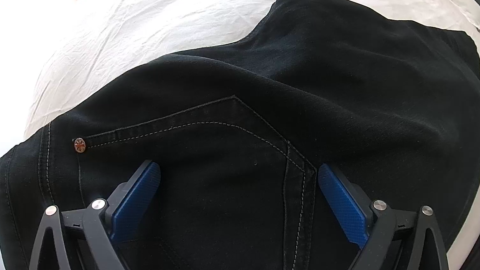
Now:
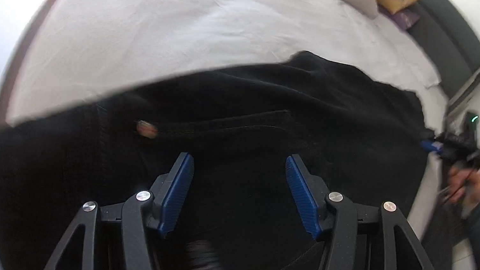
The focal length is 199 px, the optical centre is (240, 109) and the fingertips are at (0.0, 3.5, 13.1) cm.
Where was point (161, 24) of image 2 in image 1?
[126, 29]
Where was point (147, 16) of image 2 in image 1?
[115, 26]
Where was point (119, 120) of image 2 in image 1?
[63, 140]
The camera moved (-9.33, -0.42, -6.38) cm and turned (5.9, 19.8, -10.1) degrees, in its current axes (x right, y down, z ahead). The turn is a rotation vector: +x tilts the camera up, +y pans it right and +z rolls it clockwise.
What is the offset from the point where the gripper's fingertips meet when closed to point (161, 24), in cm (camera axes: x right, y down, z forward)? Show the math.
Match in image 1: (126, 29)
Lens distortion: too large to triangulate
Depth by eye ~ 22.7 cm
Right of the camera ~ -10.2 cm
Down from the camera ~ -11.1 cm
From the fingertips = (right, down, depth) - fingertips = (-10.2, -11.1, 22.7) - (0.0, 3.5, 13.1) = (-10.2, -14.6, 9.6) cm
Would closing now pinch that exact spot? no
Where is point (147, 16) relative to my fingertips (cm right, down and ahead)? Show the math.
Match in image 1: (115, 26)
Lens distortion: too large to triangulate
Depth by eye ~ 22.8 cm
Right of the camera ~ -12.6 cm
Down from the camera ~ -12.7 cm
From the fingertips = (right, down, depth) - fingertips = (-12.6, -12.7, 22.8) - (0.0, 3.5, 13.1) = (-12.6, -16.2, 9.7) cm
Would closing now pinch that exact spot? no
